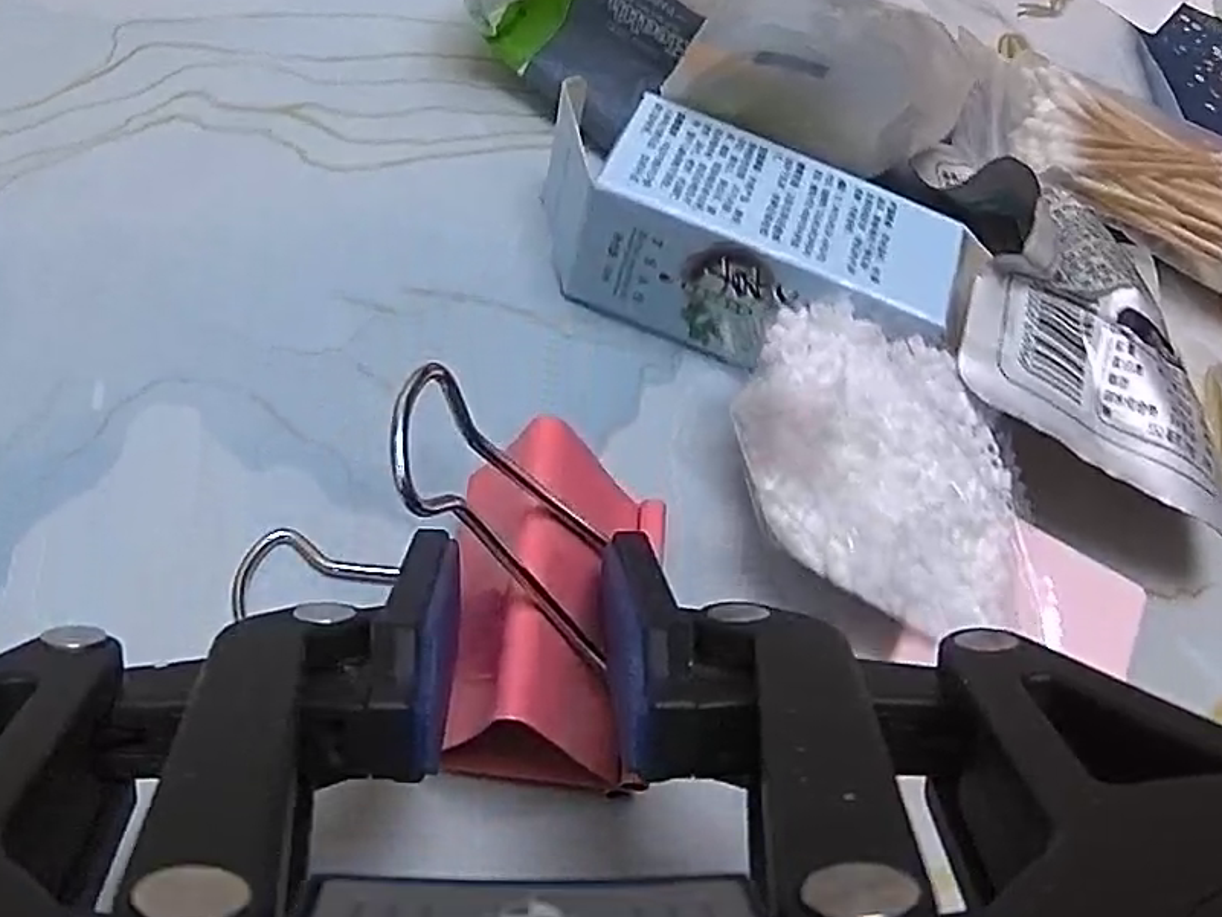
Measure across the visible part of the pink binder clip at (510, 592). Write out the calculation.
Physical size ~ 5.4 cm
Edges: (482, 776), (538, 420)
Apparent size = sqrt((538 - 482)**2 + (776 - 420)**2) = 360 px
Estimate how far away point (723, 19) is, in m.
0.209
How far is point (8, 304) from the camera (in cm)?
20.9
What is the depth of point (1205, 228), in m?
0.247
